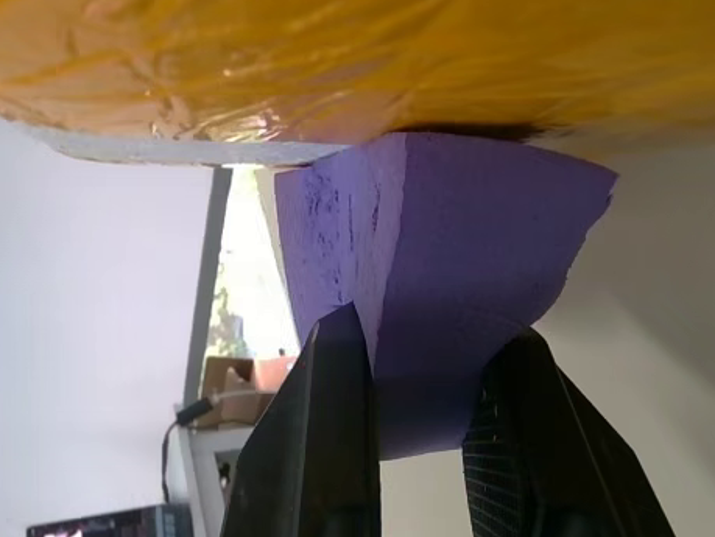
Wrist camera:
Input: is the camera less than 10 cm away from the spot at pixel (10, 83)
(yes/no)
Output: yes
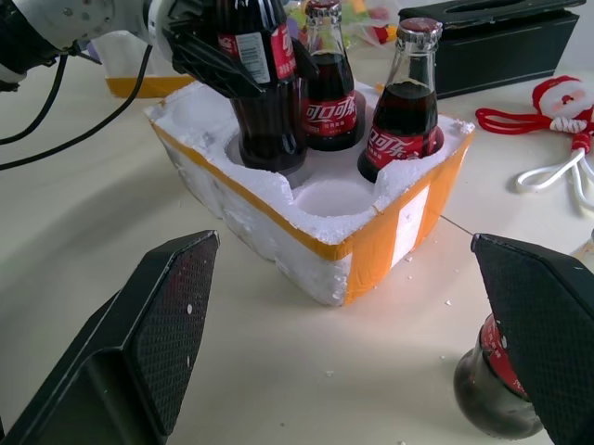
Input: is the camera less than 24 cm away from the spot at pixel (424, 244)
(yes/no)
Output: no
